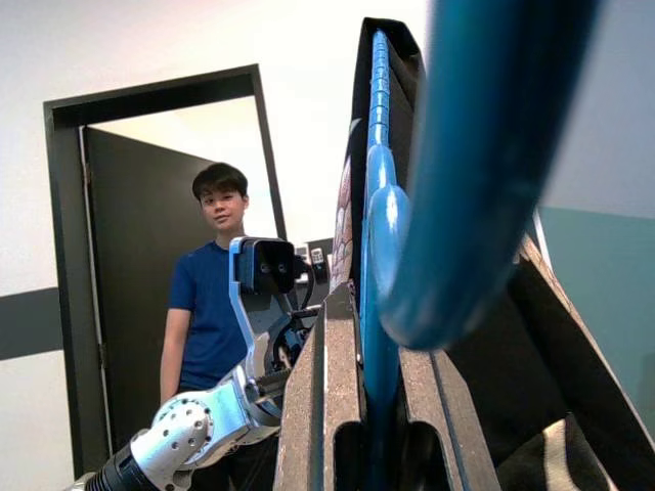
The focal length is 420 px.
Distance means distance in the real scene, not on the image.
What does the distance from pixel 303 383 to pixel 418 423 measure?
0.020 metres

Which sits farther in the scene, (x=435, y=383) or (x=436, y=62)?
(x=435, y=383)

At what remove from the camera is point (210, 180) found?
1.183 meters

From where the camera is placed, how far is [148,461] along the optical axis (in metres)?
0.304

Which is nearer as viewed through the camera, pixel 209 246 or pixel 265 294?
pixel 265 294

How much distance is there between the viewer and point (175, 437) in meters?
0.308

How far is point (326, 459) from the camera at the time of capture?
0.060 meters

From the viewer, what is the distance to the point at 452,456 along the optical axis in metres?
0.062

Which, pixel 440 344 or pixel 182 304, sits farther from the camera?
pixel 182 304

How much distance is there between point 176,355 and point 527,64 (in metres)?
1.212

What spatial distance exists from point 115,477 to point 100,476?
2.5 centimetres

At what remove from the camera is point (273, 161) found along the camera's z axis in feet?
4.679

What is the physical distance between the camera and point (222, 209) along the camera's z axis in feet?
3.873

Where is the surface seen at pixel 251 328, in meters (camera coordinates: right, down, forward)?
(-0.059, 0.076, 0.320)

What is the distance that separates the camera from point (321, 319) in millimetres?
83

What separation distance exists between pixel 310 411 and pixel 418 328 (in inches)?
1.00

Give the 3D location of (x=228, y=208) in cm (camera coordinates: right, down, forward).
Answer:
(-28.1, -6.8, 118.4)

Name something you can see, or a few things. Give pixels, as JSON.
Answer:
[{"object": "person", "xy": [209, 307]}]
